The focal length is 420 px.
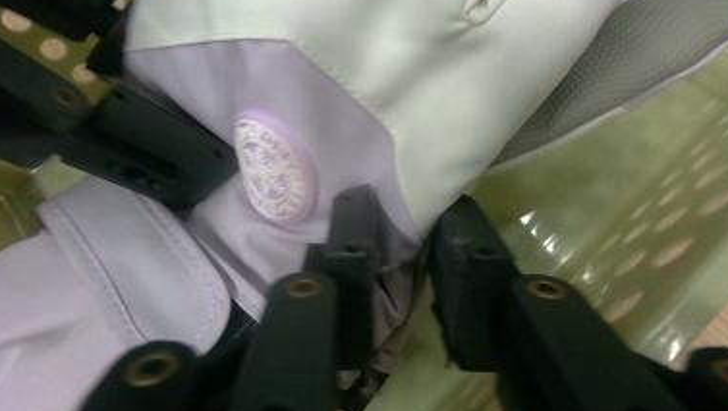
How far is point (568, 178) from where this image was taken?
0.16m

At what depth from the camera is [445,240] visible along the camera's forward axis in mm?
83

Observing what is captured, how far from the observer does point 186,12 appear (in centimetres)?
8.4

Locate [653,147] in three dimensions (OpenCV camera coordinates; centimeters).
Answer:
(10.8, -2.2, 15.7)

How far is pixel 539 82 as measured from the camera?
0.260 feet

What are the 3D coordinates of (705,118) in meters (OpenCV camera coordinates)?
(0.128, -0.033, 0.158)

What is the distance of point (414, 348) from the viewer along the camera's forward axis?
0.14 meters

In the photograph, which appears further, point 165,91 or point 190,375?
point 165,91

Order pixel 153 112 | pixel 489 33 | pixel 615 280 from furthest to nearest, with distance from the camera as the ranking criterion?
pixel 615 280 → pixel 153 112 → pixel 489 33

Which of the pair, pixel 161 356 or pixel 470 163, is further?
pixel 470 163

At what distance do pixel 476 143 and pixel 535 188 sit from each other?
84 millimetres

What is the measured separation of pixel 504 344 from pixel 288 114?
0.06 m

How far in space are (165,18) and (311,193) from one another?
0.157ft

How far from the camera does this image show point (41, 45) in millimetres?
156

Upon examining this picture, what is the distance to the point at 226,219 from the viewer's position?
0.335 ft

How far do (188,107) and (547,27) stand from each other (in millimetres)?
77

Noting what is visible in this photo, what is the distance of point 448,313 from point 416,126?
0.121ft

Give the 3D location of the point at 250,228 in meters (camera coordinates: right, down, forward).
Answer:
(-0.028, 0.006, 0.101)

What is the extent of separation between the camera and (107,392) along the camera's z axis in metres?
0.05

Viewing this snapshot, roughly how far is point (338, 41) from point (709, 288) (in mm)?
145

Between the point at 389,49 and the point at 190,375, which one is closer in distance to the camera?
the point at 190,375

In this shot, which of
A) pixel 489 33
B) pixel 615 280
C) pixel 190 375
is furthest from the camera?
pixel 615 280

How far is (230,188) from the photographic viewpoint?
102 millimetres
